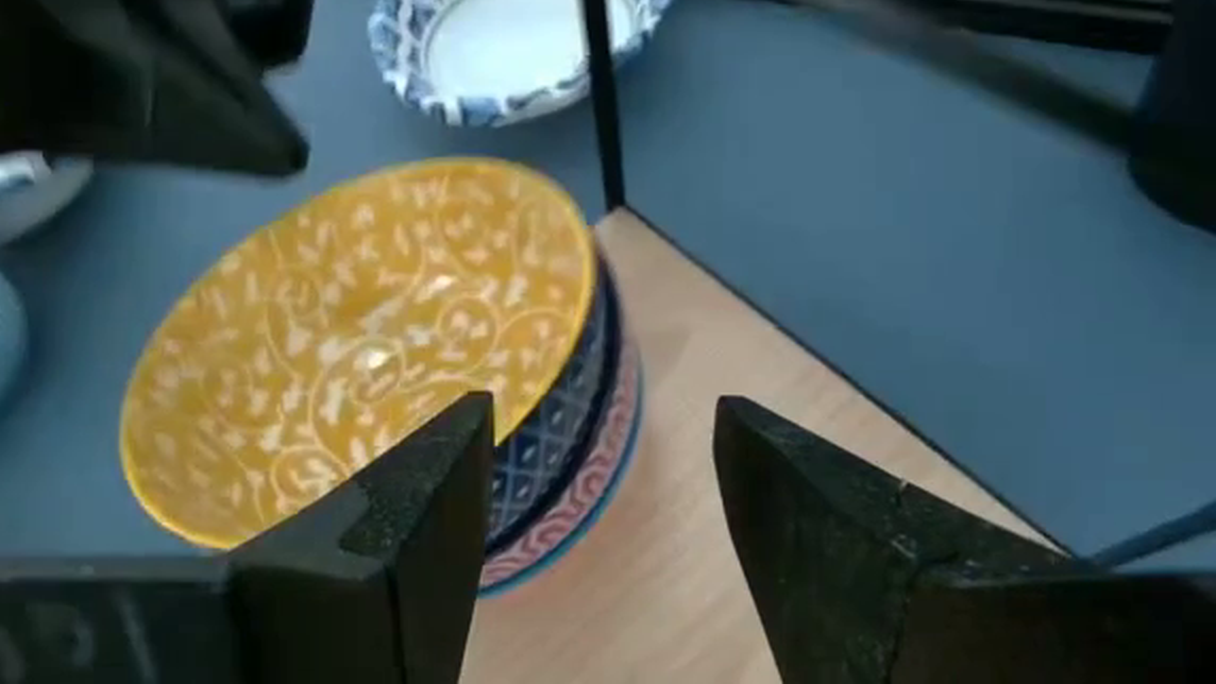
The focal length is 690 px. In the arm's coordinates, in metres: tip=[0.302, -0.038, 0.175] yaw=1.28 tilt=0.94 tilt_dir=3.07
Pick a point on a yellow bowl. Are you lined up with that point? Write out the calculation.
Yellow bowl: pixel (400, 300)
Spot straight below the gripper: (696, 575)
Gap right in the image: about -0.076 m
Gap up in the image: about 0.072 m
Image right, in the arm's axes = (cos(yaw), sin(yaw)) = (cos(1.28), sin(1.28)) = (0.287, 0.958)
Image up, in the arm's axes = (-sin(yaw), cos(yaw)) = (-0.958, 0.287)
Move = gap right * image right + gap up * image up = -0.076 * (0.287, 0.958) + 0.072 * (-0.958, 0.287) = (-0.091, -0.052) m
Goal = tip + move = (0.302, -0.038) + (-0.091, -0.052) = (0.211, -0.090) m
Distance to move = sqrt((-0.091)^2 + (-0.052)^2) = 0.105 m
Lined up (within 0.02 m)? 0.105 >= 0.02, so no
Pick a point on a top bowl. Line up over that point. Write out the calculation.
Top bowl: pixel (477, 18)
Spot straight below the gripper: (696, 575)
Gap right in the image: about -0.103 m
Gap up in the image: about 0.344 m
Image right, in the arm's axes = (cos(yaw), sin(yaw)) = (cos(1.28), sin(1.28)) = (0.287, 0.958)
Image up, in the arm's axes = (-sin(yaw), cos(yaw)) = (-0.958, 0.287)
Move = gap right * image right + gap up * image up = -0.103 * (0.287, 0.958) + 0.344 * (-0.958, 0.287) = (-0.359, 0.000) m
Goal = tip + move = (0.302, -0.038) + (-0.359, 0.000) = (-0.057, -0.038) m
Distance to move = sqrt((-0.359)^2 + 0.000^2) = 0.359 m
Lined up to begin with (within 0.02 m)? 0.359 >= 0.02, so no
